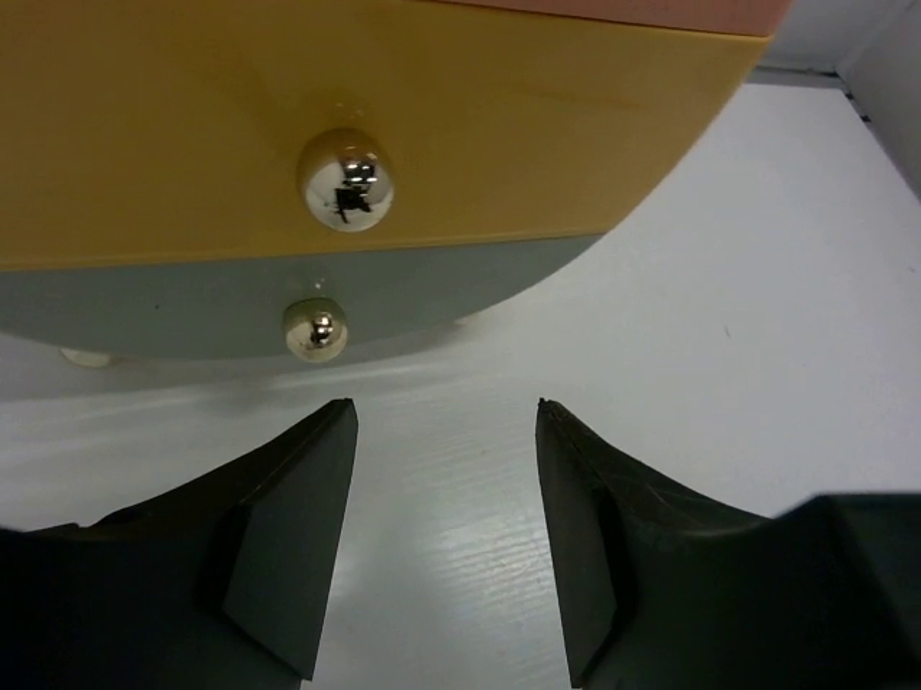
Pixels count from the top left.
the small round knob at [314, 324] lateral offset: 4.4 cm left
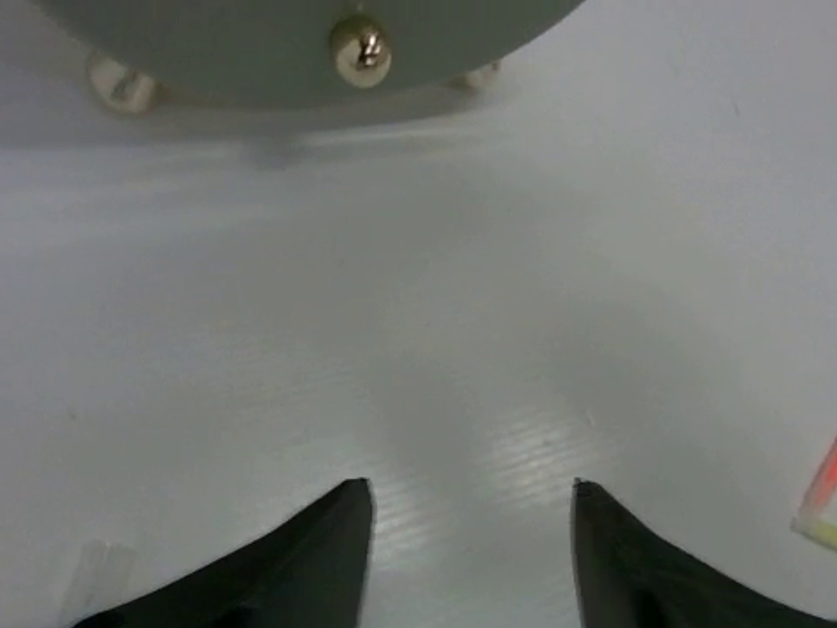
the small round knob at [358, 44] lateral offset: 4.1 cm left
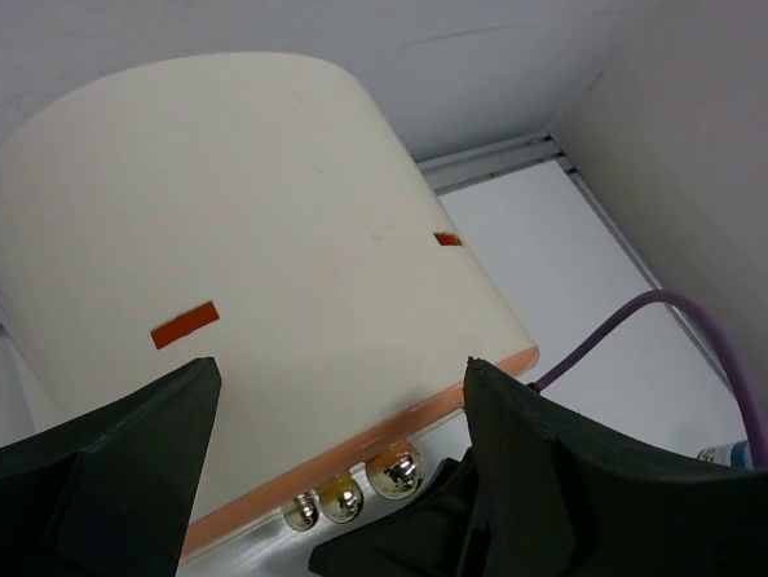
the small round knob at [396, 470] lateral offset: 2.1 cm right
